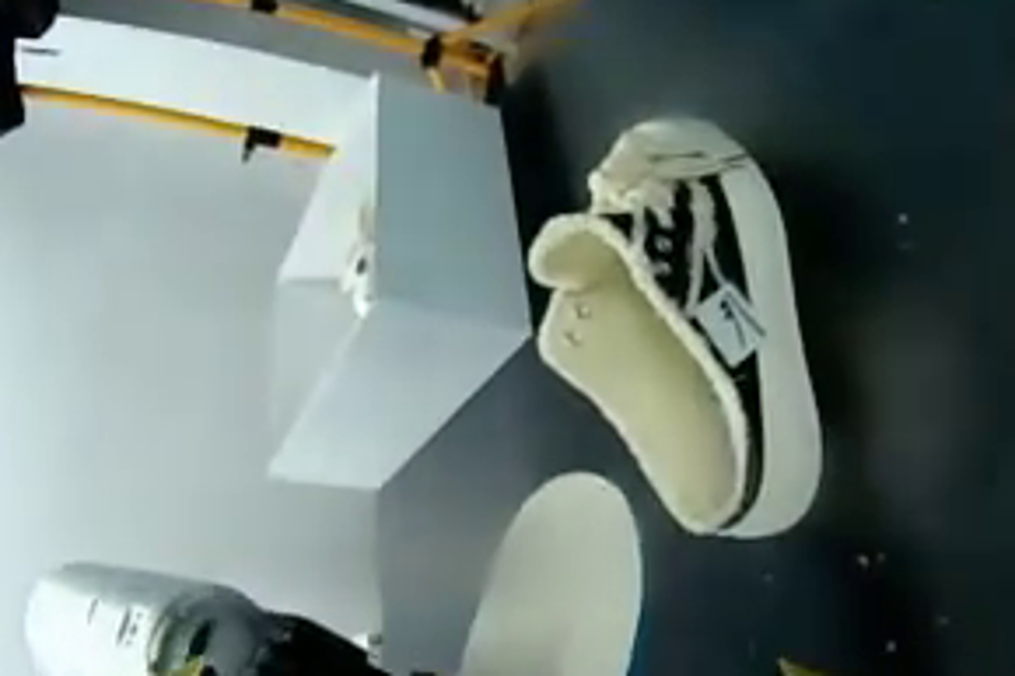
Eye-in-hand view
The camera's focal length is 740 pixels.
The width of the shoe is 134 millimetres.
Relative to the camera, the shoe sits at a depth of 326 millimetres.
